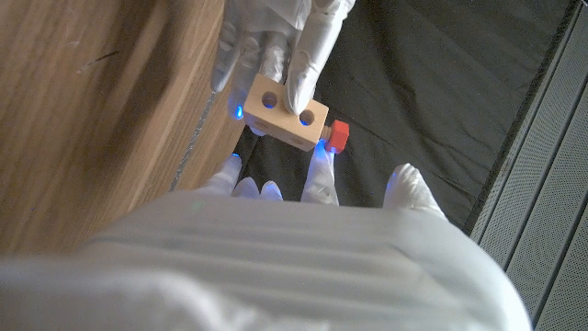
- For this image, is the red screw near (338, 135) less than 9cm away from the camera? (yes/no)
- no
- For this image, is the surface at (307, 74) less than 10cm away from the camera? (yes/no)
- no
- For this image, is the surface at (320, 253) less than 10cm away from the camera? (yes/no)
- yes
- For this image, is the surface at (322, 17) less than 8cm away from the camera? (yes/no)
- no
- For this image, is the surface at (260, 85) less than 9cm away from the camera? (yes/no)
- no
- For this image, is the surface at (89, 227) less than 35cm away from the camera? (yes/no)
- yes
